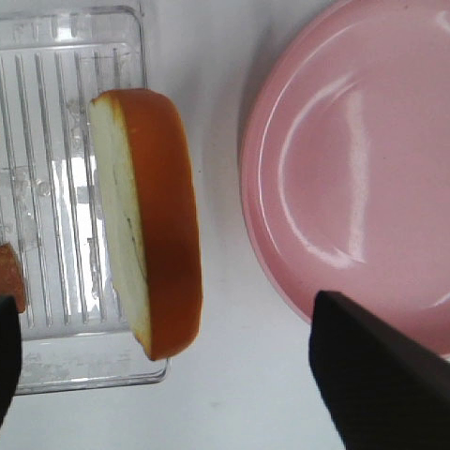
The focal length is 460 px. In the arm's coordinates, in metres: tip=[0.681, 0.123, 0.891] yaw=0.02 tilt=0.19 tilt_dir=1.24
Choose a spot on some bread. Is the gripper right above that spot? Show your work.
Bread: pixel (140, 141)
Spot straight below the gripper: (157, 292)
Gap right in the image ~ -0.005 m
Gap up in the image ~ 0.046 m
Image right, in the arm's axes = (cos(yaw), sin(yaw)) = (cos(0.02), sin(0.02)) = (1.000, 0.020)
Image up, in the arm's axes = (-sin(yaw), cos(yaw)) = (-0.020, 1.000)
Move = gap right * image right + gap up * image up = -0.005 * (1.000, 0.020) + 0.046 * (-0.020, 1.000) = (-0.006, 0.046) m
Target = tip + move = (0.681, 0.123) + (-0.006, 0.046) = (0.675, 0.169) m
Distance to move = sqrt((-0.006)**2 + 0.046**2) = 0.046 m
Lined up (within 0.02 m)? 0.046 >= 0.02, so no
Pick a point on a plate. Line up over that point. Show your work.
Plate: pixel (354, 149)
Spot straight below the gripper: (157, 292)
Gap right in the image ~ 0.125 m
Gap up in the image ~ 0.037 m
Image right, in the arm's axes = (cos(yaw), sin(yaw)) = (cos(0.02), sin(0.02)) = (1.000, 0.020)
Image up, in the arm's axes = (-sin(yaw), cos(yaw)) = (-0.020, 1.000)
Move = gap right * image right + gap up * image up = 0.125 * (1.000, 0.020) + 0.037 * (-0.020, 1.000) = (0.124, 0.040) m
Target = tip + move = (0.681, 0.123) + (0.124, 0.040) = (0.805, 0.163) m
Distance to move = sqrt(0.124**2 + 0.040**2) = 0.130 m
Lined up before moving (within 0.02 m)? 0.130 >= 0.02, so no
